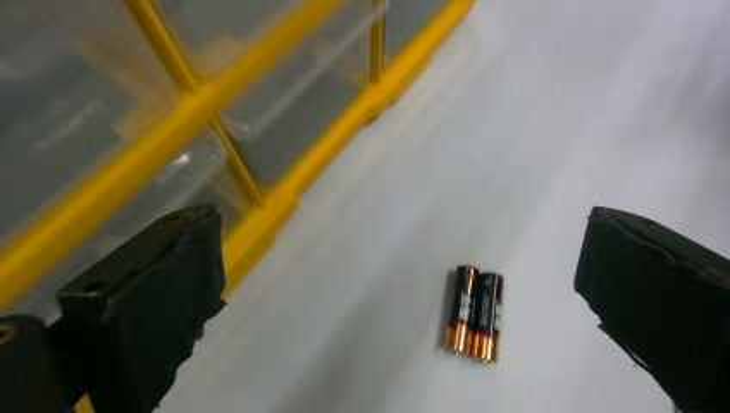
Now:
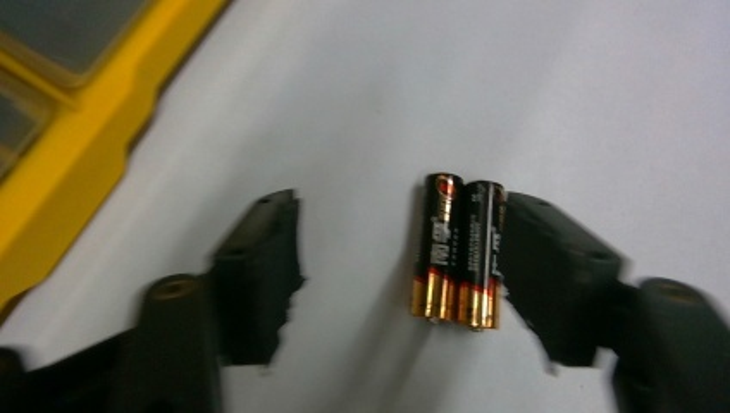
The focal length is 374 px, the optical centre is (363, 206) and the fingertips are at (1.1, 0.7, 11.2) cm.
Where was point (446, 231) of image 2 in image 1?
[468, 300]
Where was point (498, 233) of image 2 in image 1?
[499, 304]
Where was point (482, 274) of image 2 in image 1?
[489, 328]
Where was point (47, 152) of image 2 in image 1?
[243, 232]
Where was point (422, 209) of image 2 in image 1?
[454, 285]
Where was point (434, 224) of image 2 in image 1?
[461, 295]
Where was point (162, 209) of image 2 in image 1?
[293, 270]
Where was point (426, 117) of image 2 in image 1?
[458, 232]
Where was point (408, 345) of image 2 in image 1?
[441, 368]
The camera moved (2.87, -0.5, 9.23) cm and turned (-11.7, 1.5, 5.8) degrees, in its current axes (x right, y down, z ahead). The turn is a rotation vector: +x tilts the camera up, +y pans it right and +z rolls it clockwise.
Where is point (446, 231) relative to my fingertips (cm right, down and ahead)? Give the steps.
In image 1: (468, 300)
Lens distortion: small
Corrected for the turn = (468, 300) rotated by (11.7, -1.5, -5.8) degrees = (460, 211)
Shift in y = 211 − 231 = -20 px
Pixels from centre = 211 − 206 = 5 px
Depth = (focal length × move down − pixels from centre × move ahead) / shift = (374 × (-0.5) − 5 × 9.23) / (-20) = (-187 − 46.15) / (-20) = -233.15 / (-20) = 11.7 cm
Right of the camera = (x − centre x) × depth / focal length = (446 − 363) × 11.7 / 374 = 2.6 cm
Down from the camera = (y − centre y) × depth / focal length = (231 − 206) × 11.7 / 374 = 0.8 cm
From the fingertips = (right, down, depth) − fingertips = (2.6, 0.8, 11.7) − (1.1, 0.7, 11.2) = (1.5, 0.1, 0.5) cm
Would closing now pinch that exact spot? yes
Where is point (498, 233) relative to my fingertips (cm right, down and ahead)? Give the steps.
In image 1: (499, 304)
Lens distortion: small
Corrected for the turn = (499, 304) rotated by (11.7, -1.5, -5.8) degrees = (489, 212)
Shift in y = 212 − 233 = -21 px
Pixels from centre = 212 − 206 = 6 px
Depth = (focal length × move down − pixels from centre × move ahead) / shift = (374 × (-0.5) − 6 × 9.23) / (-21) = (-187 − 55.38) / (-21) = -242.38 / (-21) = 11.5 cm
Right of the camera = (x − centre x) × depth / focal length = (498 − 363) × 11.5 / 374 = 4.2 cm
Down from the camera = (y − centre y) × depth / focal length = (233 − 206) × 11.5 / 374 = 0.8 cm
From the fingertips = (right, down, depth) − fingertips = (4.2, 0.8, 11.5) − (1.1, 0.7, 11.2) = (3.1, 0.1, 0.3) cm
Would closing now pinch that exact spot? maybe
